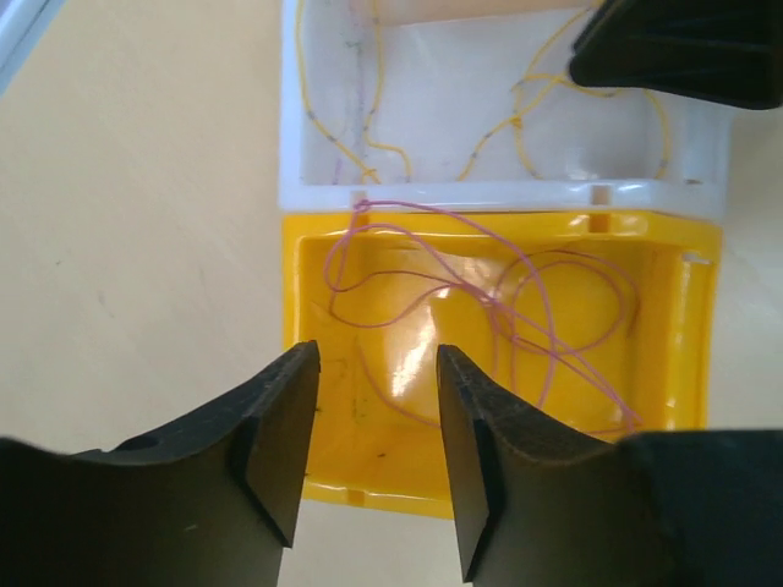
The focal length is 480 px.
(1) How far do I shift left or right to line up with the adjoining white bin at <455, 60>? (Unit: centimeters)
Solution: Right: 3.8 cm.
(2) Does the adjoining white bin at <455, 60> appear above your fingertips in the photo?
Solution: Yes.
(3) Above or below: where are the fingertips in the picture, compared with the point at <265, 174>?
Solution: Below.
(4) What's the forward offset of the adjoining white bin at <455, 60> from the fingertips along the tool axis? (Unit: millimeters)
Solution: About 172 mm.
